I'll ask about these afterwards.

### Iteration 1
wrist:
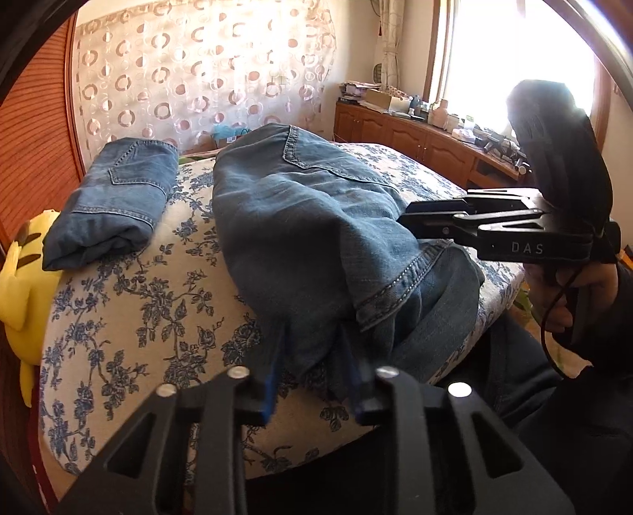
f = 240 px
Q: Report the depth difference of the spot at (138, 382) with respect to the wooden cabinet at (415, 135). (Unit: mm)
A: -1276
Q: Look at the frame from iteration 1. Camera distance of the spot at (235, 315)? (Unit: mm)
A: 174

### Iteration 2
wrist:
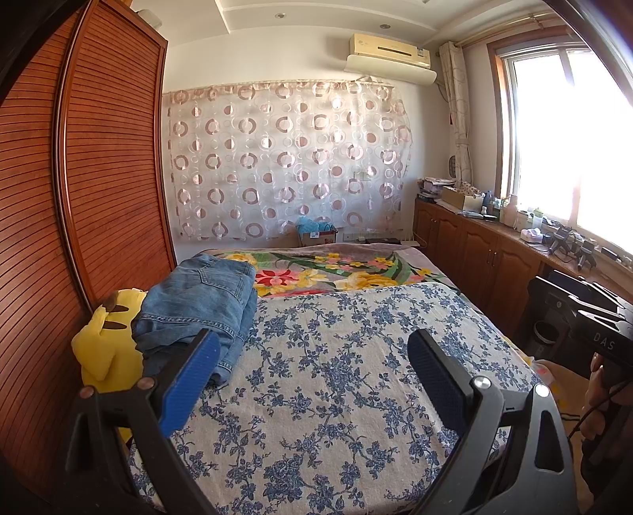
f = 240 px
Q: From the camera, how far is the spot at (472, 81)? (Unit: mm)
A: 1418
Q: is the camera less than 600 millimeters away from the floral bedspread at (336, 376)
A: yep
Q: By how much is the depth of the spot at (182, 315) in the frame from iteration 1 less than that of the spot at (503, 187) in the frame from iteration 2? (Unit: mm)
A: 1339
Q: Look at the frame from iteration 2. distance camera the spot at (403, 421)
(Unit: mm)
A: 269
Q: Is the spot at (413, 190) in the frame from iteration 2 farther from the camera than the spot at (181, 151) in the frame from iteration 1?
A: yep
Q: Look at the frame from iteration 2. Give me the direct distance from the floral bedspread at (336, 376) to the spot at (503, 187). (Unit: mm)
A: 2096
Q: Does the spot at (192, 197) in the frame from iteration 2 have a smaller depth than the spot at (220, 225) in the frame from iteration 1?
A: nope
